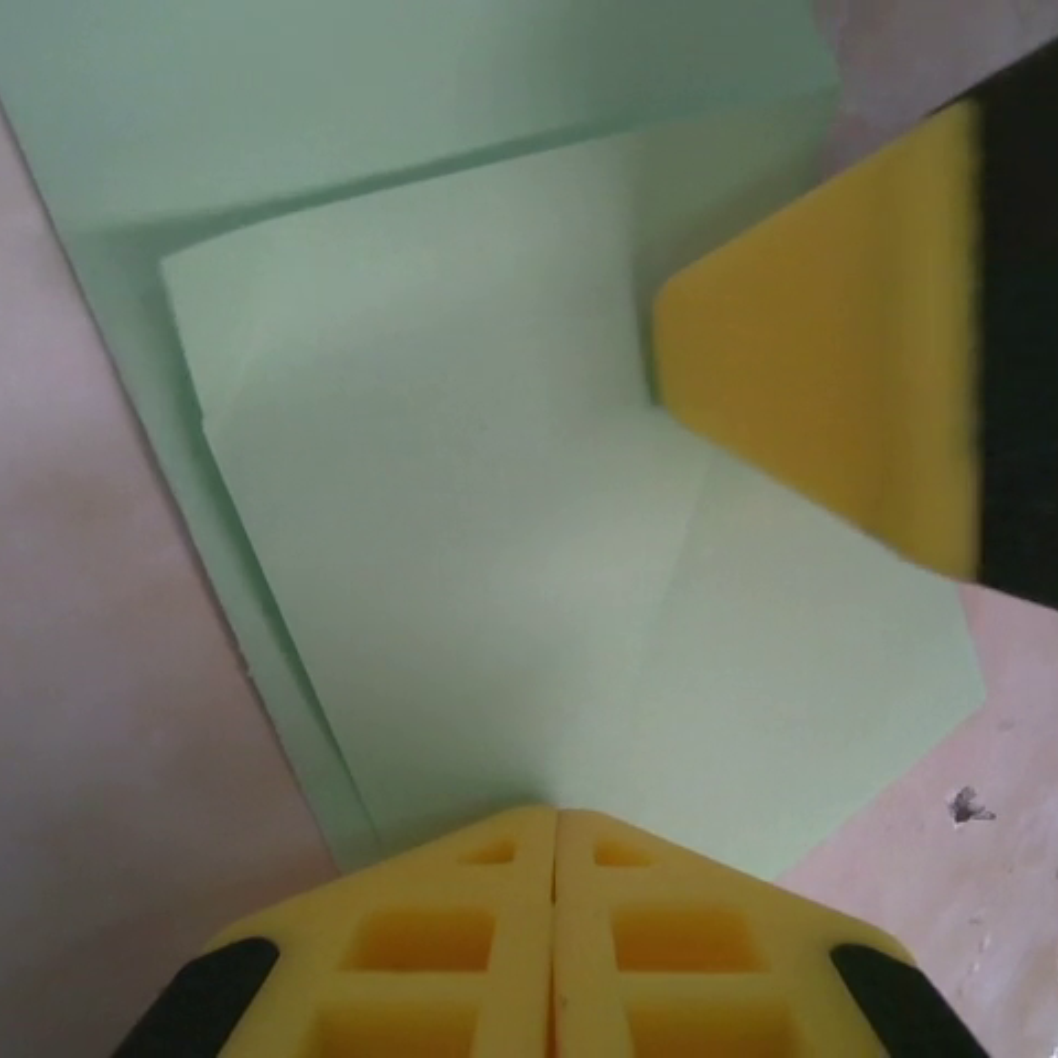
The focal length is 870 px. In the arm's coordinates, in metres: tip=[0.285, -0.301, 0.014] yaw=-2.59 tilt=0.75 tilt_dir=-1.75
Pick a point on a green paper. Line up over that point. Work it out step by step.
Green paper: pixel (177, 122)
Where the gripper would land: (541, 846)
Gap right in the picture: about -0.041 m
Gap up in the picture: about 0.072 m
Picture right, in the arm's axes = (cos(yaw), sin(yaw)) = (cos(-2.59), sin(-2.59)) = (-0.852, -0.524)
Picture up, in the arm's axes = (-sin(yaw), cos(yaw)) = (0.524, -0.852)
Move = gap right * picture right + gap up * picture up = -0.041 * (-0.852, -0.524) + 0.072 * (0.524, -0.852) = (0.073, -0.040) m
Target = tip + move = (0.285, -0.301) + (0.073, -0.040) = (0.358, -0.341) m
Distance to move = sqrt(0.073^2 + (-0.040)^2) = 0.083 m
Lined up before the move (within 0.02 m)? 0.083 >= 0.02, so no
